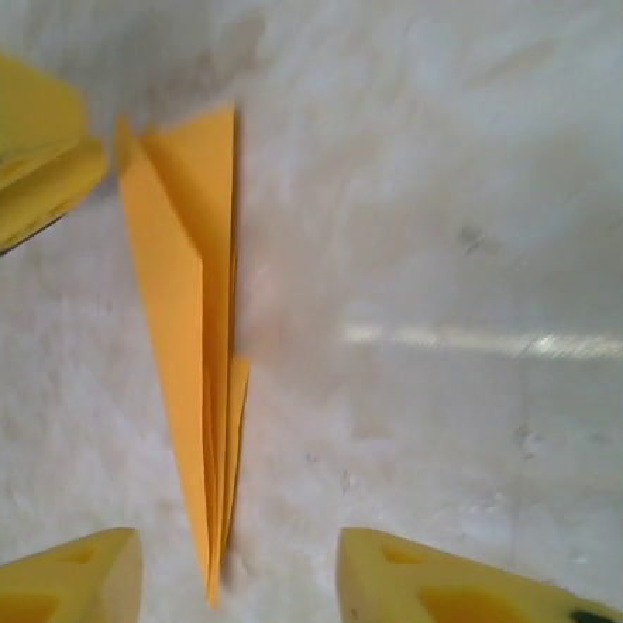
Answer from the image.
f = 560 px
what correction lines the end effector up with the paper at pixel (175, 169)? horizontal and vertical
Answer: 0.026 meters to the left; 0.036 meters up.
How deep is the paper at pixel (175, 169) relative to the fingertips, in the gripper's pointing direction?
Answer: 0.178 meters.
